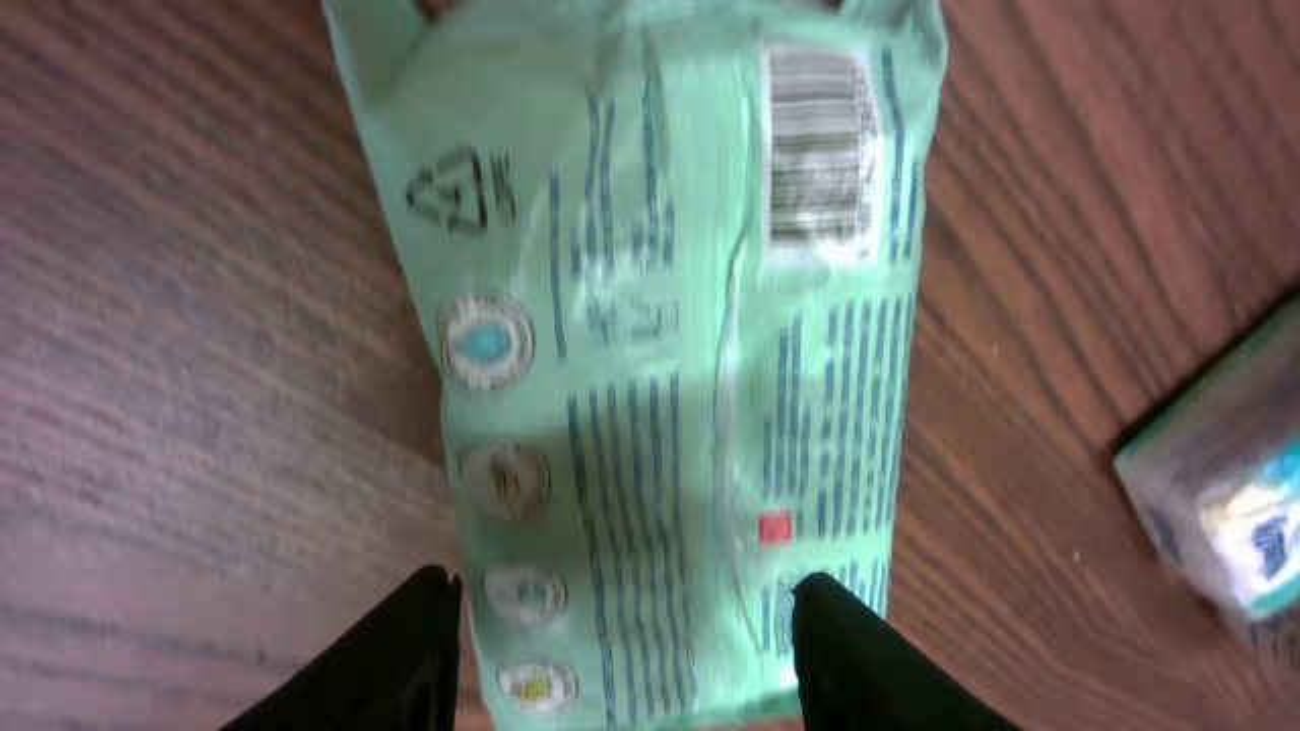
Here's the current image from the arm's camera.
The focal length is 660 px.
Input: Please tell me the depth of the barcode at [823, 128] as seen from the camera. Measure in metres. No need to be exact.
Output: 0.08 m
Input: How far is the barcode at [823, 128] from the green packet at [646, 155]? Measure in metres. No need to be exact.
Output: 0.02 m
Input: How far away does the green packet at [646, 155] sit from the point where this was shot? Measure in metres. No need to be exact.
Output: 0.08 m
